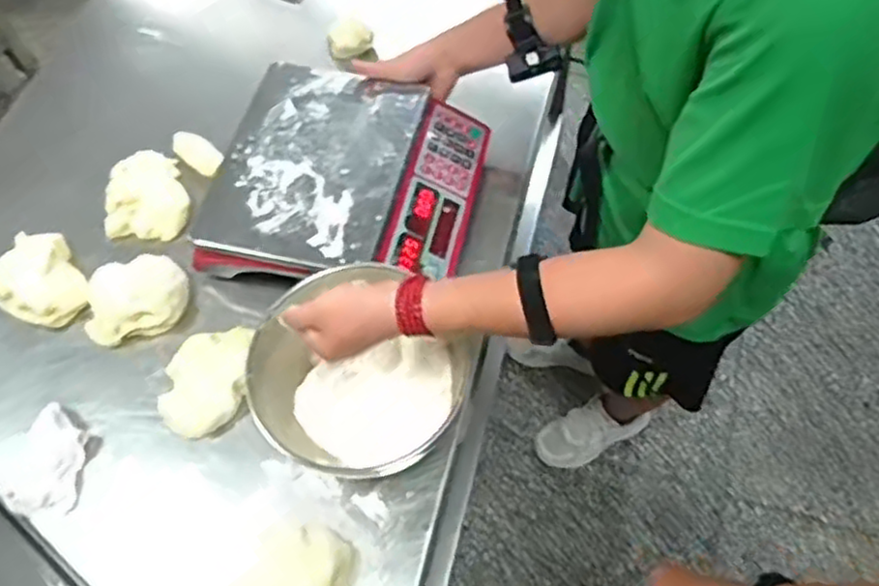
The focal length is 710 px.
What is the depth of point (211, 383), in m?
0.823
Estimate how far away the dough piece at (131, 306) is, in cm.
88.1
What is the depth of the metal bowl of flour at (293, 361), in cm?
79.3
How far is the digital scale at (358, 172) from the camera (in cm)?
91.2
